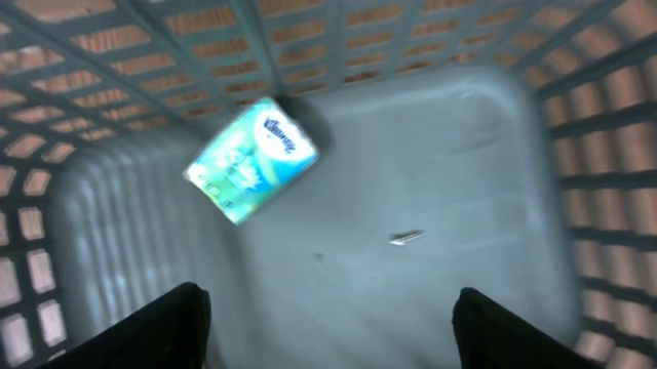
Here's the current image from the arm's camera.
Please compare the spot at pixel (x=243, y=31) and the spot at pixel (x=459, y=309) and say which is nearer to the camera. Answer: The spot at pixel (x=459, y=309).
Calculate the distance from the spot at pixel (x=280, y=202) to the spot at pixel (x=48, y=233). (Unit: millimetres) Answer: 164 mm.
How far is the spot at pixel (x=446, y=324) from where the picture was taken, in millimetres? Answer: 247 mm.
Please verify whether the lens is less than 400 mm from the spot at pixel (x=48, y=233). Write 1 for yes and 0 for no. Answer: 1
What depth does the camera see the spot at pixel (x=280, y=202) at, in millimetres? Answer: 247 mm.
Give me the depth of the spot at pixel (x=293, y=190). (Unit: millimetres) Answer: 247 mm.
